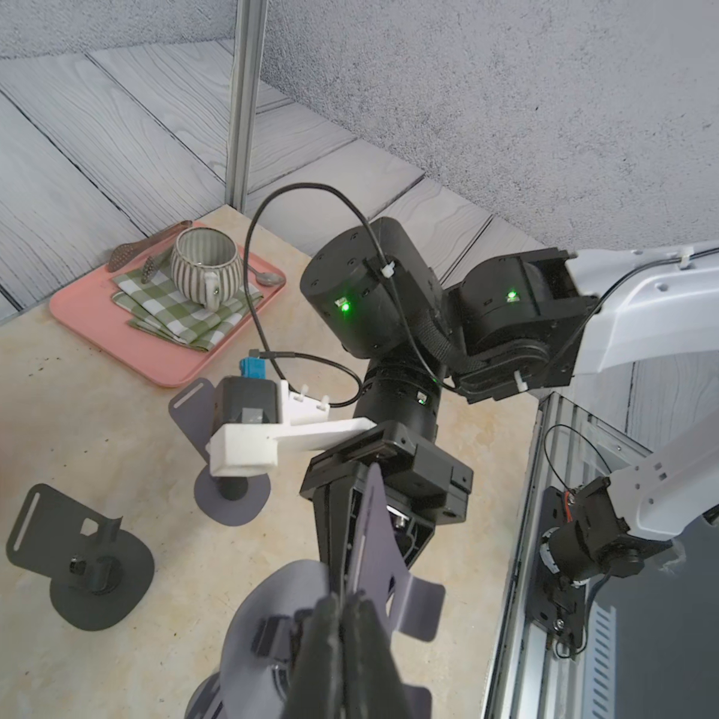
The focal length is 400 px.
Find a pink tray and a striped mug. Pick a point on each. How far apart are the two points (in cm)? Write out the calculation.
Pink tray: pixel (81, 305), depth ≈ 54.8 cm
Striped mug: pixel (205, 256), depth ≈ 60.2 cm
Offset across the image ≈ 17.2 cm
Depth offset = 60.2 - 54.8 = 5.4 cm
Total distance = sqrt(offset across the image^2 + depth offset^2) = sqrt(17.2^2 + 5.4^2) = 18.0 cm
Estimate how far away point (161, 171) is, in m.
0.63
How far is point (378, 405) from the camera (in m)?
0.25
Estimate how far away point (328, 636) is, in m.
0.08
